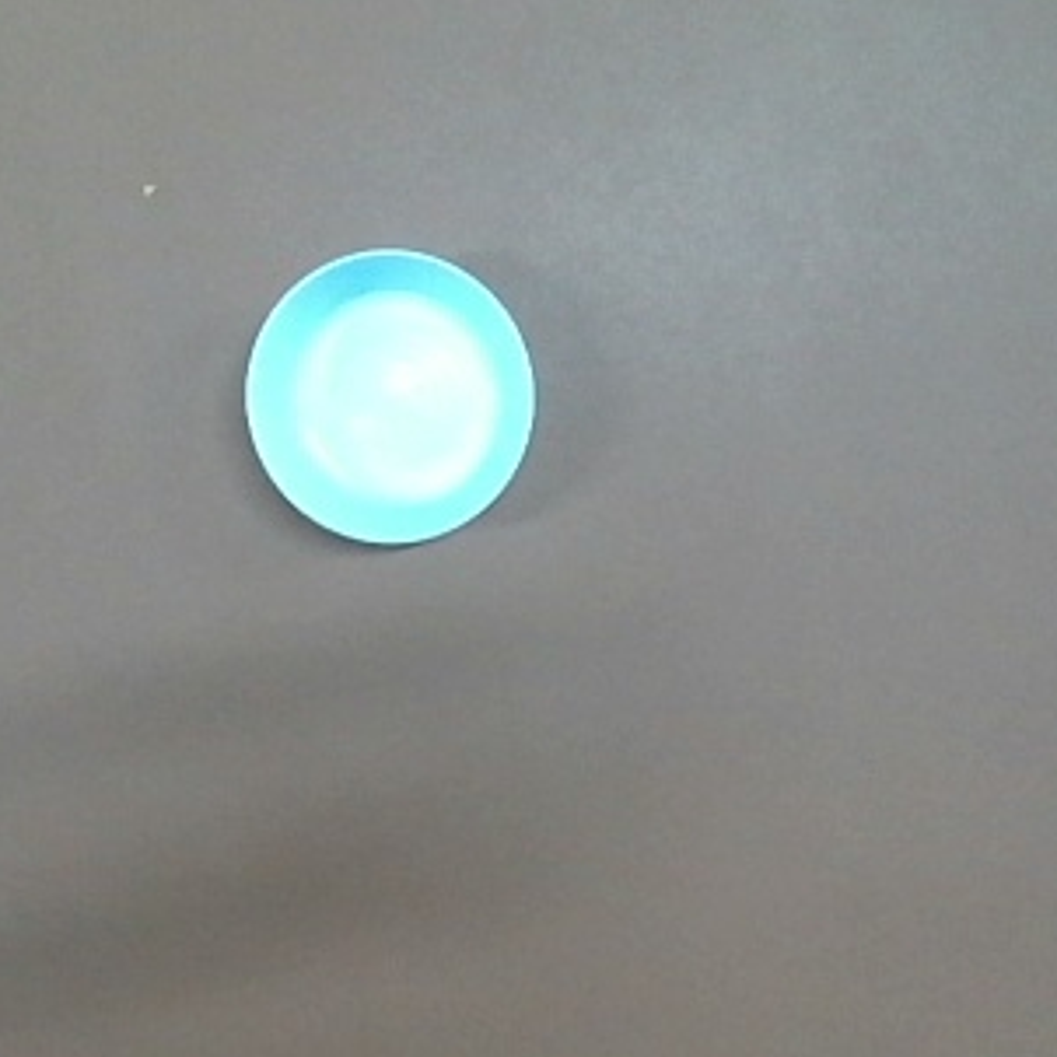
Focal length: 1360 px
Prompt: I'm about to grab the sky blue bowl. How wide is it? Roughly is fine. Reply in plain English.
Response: For the sky blue bowl, the width is 12 centimeters.

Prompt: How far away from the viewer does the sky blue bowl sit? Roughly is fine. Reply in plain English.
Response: The sky blue bowl lies at roughly 60 centimeters from the camera.

